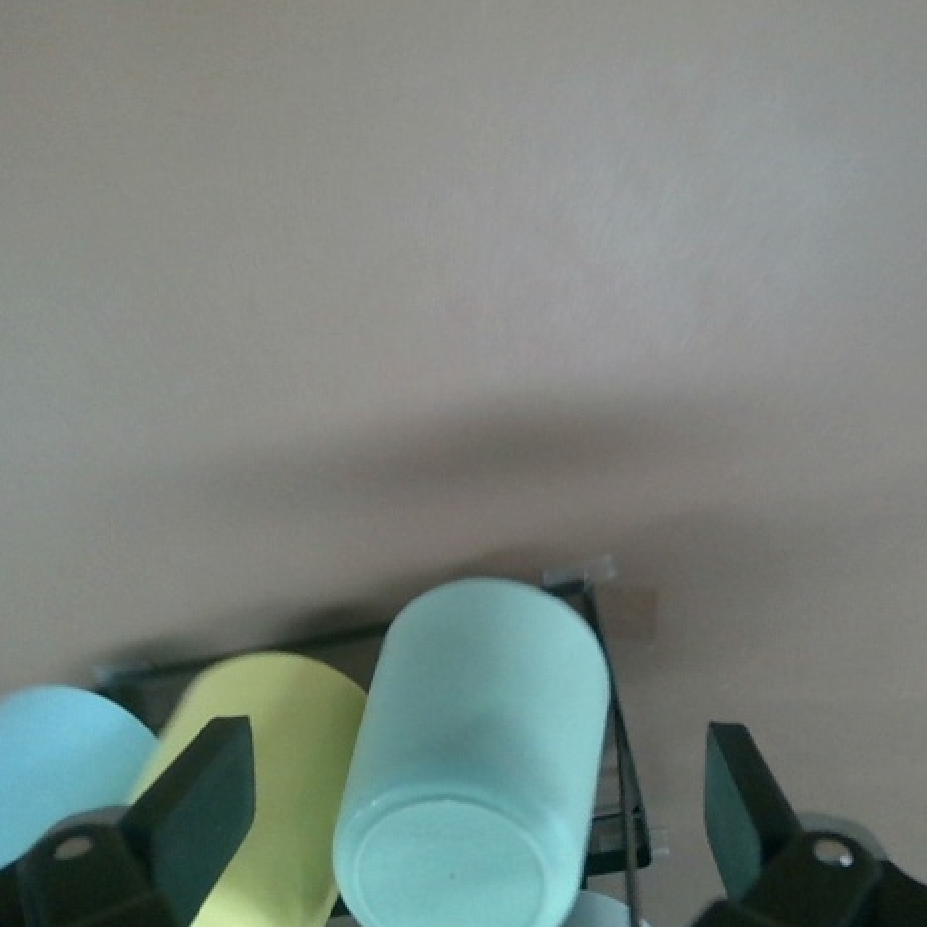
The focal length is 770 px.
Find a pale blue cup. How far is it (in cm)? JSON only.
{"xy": [473, 783], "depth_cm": 18.3}
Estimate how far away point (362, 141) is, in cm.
30.4
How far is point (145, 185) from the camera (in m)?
0.311
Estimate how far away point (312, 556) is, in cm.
33.3
